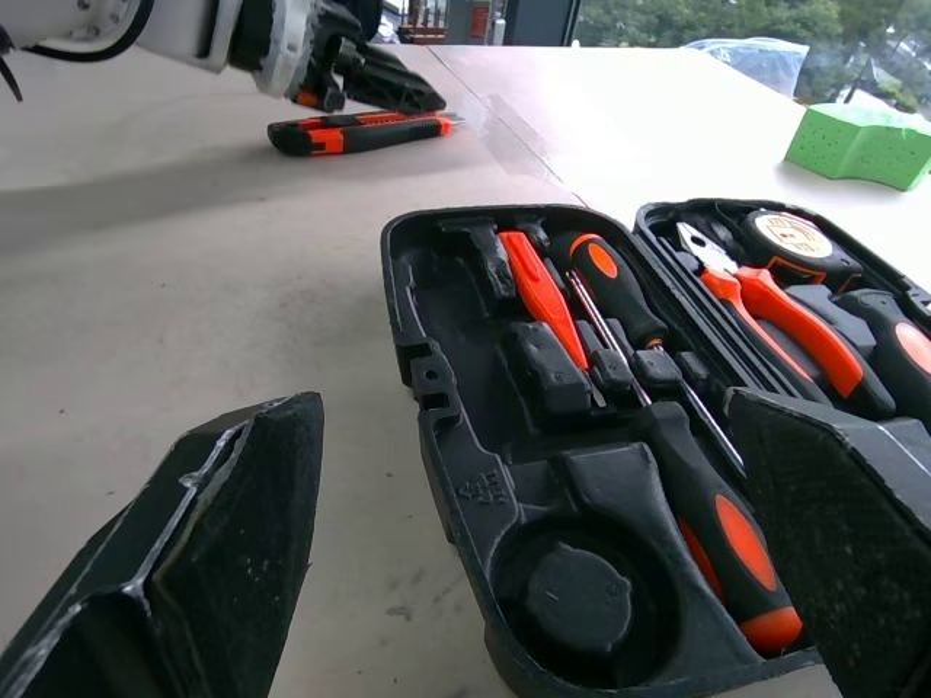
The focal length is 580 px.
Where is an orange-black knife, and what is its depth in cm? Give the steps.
Pixel: (364, 134)
Endpoints: (270, 140), (454, 124)
Size in pixels = sqrt((454 - 270)^2 + (140 - 124)^2) = 185 px
Actual size: about 14.3 cm
Distance = focal length * actual size / size in pixels = 580 * 14.3 / 185 = 44.8 cm
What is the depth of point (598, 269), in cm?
30.0
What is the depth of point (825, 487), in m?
0.074
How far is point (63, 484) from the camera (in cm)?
21.3
